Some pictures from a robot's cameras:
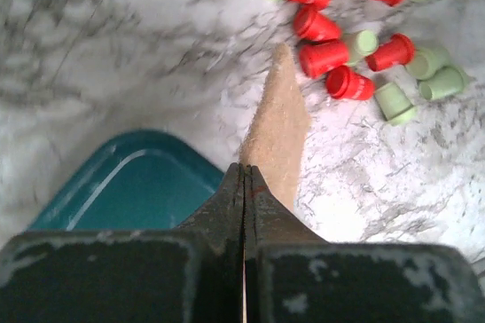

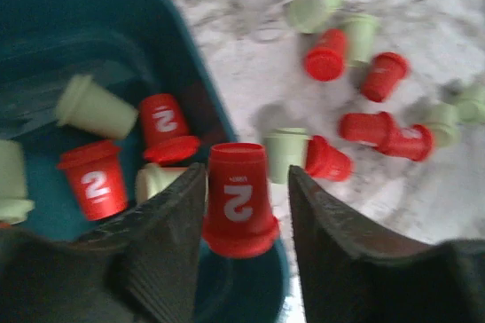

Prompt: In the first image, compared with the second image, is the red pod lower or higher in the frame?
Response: higher

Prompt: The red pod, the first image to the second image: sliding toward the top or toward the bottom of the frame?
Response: toward the bottom

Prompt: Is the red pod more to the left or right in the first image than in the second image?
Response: right

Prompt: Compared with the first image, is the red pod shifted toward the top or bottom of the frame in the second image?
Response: bottom

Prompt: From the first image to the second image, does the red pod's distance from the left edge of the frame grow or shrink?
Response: shrink

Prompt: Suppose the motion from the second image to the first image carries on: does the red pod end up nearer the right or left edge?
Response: right

